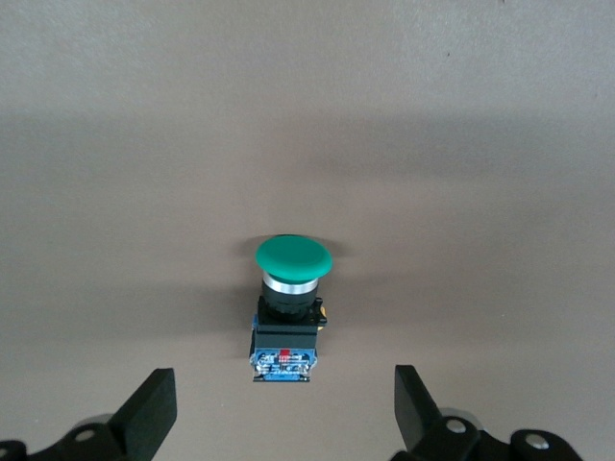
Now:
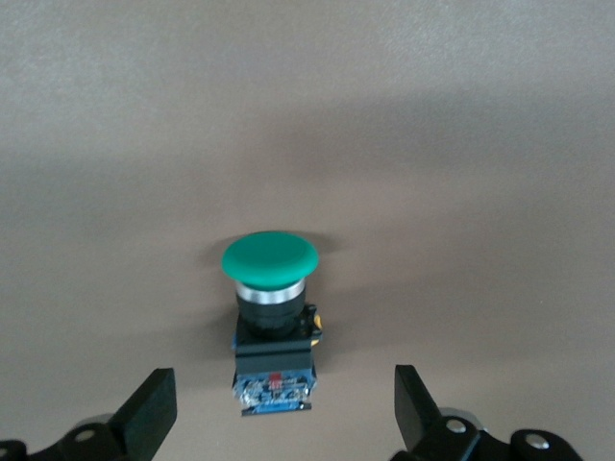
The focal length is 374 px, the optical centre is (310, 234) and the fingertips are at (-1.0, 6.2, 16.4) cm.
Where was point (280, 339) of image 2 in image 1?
[293, 323]
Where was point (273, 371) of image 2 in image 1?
[284, 347]
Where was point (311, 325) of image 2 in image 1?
[318, 314]
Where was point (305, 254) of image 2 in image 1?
[322, 259]
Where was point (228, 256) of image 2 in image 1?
[260, 252]
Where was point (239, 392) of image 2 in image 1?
[254, 362]
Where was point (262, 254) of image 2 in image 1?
[288, 254]
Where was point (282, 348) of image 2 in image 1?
[294, 330]
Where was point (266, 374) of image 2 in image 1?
[278, 349]
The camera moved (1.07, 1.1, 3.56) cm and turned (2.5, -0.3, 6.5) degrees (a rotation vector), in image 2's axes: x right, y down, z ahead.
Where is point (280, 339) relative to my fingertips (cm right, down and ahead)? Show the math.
Same point in image 1: (293, 323)
Lens distortion: small
With the camera's turn undone = (293, 323) rotated by (-2.5, 0.3, -6.5) degrees = (306, 342)
Shift in x = 306 − 280 = 26 px
Pixels from centre = 306 − 310 = -4 px
Depth = (focal length × move right − pixels from centre × move ahead) ÷ shift = (374 × 1.07 − (-4) × 3.56) ÷ 26 = (400.18 − (-14.24)) ÷ 26 = 414.42 ÷ 26 = 15.9 cm
Right of the camera = (x − centre x) × depth ÷ focal length = (280 − 310) × 15.9 ÷ 374 = -1.3 cm
Down from the camera = (y − centre y) × depth ÷ focal length = (339 − 234) × 15.9 ÷ 374 = 4.5 cm
From the fingertips = (right, down, depth) − fingertips = (-1.3, 4.5, 15.9) − (-1.0, 6.2, 16.4) = (-0.3, -1.7, -0.5) cm
Would closing now pinch that exact spot? maybe
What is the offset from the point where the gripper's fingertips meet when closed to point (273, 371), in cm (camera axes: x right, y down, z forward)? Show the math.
Same point in image 1: (284, 347)
Lens distortion: small
With the camera's turn undone = (284, 347) rotated by (-2.5, 0.3, -6.5) degrees = (300, 367)
Shift in x = 300 − 273 = 27 px
Pixels from centre = 300 − 310 = -10 px
Depth = (focal length × move right − pixels from centre × move ahead) ÷ shift = (374 × 1.07 − (-10) × 3.56) ÷ 27 = (400.18 − (-35.6)) ÷ 27 = 435.78 ÷ 27 = 16.1 cm
Right of the camera = (x − centre x) × depth ÷ focal length = (273 − 310) × 16.1 ÷ 374 = -1.6 cm
Down from the camera = (y − centre y) × depth ÷ focal length = (371 − 234) × 16.1 ÷ 374 = 5.9 cm
From the fingertips = (right, down, depth) − fingertips = (-1.6, 5.9, 16.1) − (-1.0, 6.2, 16.4) = (-0.6, -0.3, -0.3) cm
Would closing now pinch that exact spot? yes
